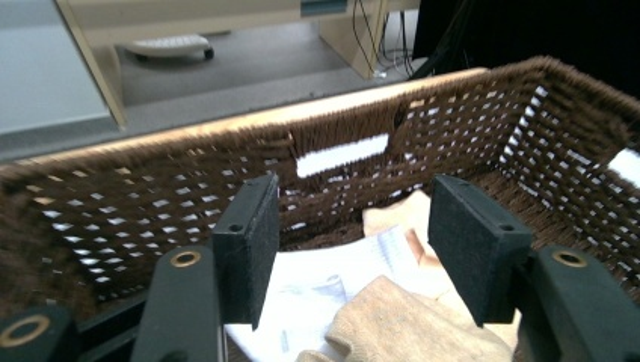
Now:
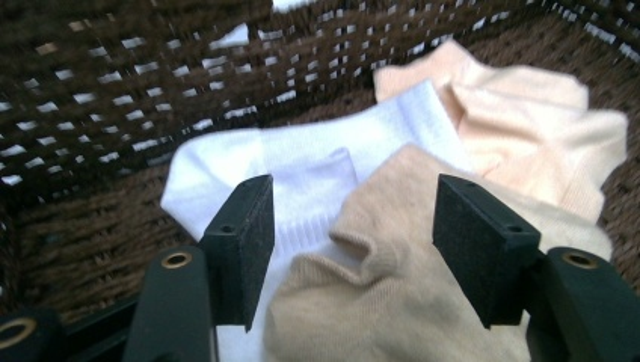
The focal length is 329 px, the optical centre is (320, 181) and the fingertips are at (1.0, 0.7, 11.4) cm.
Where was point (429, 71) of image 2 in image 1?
[403, 213]
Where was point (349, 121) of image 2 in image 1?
[343, 249]
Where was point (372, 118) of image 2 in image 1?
[359, 248]
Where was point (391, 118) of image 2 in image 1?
[373, 249]
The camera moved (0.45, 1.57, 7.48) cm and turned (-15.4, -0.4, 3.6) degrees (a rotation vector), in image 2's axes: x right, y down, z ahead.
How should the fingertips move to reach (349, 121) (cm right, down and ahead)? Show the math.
Same point in image 1: (343, 249)
Lens distortion: small
With the camera's turn undone = (343, 249) rotated by (15.4, 0.4, -3.6) degrees = (346, 158)
Parallax in y = 158 - 121 = 37 px
Pixels from centre = 158 - 181 = -23 px
Depth = (focal length * move down - pixels from centre * move ahead) / parallax = (329 * 1.57 - (-23) * 7.48) / 37 = (516.53 - (-172.04)) / 37 = 688.57 / 37 = 18.6 cm
Right of the camera = (x - centre x) * depth / focal length = (349 - 320) * 18.6 / 329 = 1.6 cm
Down from the camera = (y - centre y) * depth / focal length = (121 - 181) * 18.6 / 329 = -3.4 cm
Offset = (right, down, depth) - fingertips = (1.6, -3.4, 18.6) - (1.0, 0.7, 11.4) = (0.6, -4.1, 7.2) cm
Is that point where the fingertips would close? no
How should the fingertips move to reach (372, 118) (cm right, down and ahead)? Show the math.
Same point in image 1: (359, 248)
Lens distortion: small
With the camera's turn undone = (359, 248) rotated by (15.4, 0.4, -3.6) degrees = (362, 156)
Parallax in y = 156 - 118 = 38 px
Pixels from centre = 156 - 181 = -25 px
Depth = (focal length * move down - pixels from centre * move ahead) / parallax = (329 * 1.57 - (-25) * 7.48) / 38 = (516.53 - (-187)) / 38 = 703.53 / 38 = 18.5 cm
Right of the camera = (x - centre x) * depth / focal length = (372 - 320) * 18.5 / 329 = 2.9 cm
Down from the camera = (y - centre y) * depth / focal length = (118 - 181) * 18.5 / 329 = -3.5 cm
Offset = (right, down, depth) - fingertips = (2.9, -3.5, 18.5) - (1.0, 0.7, 11.4) = (1.9, -4.2, 7.1) cm
Is that point where the fingertips would close? no
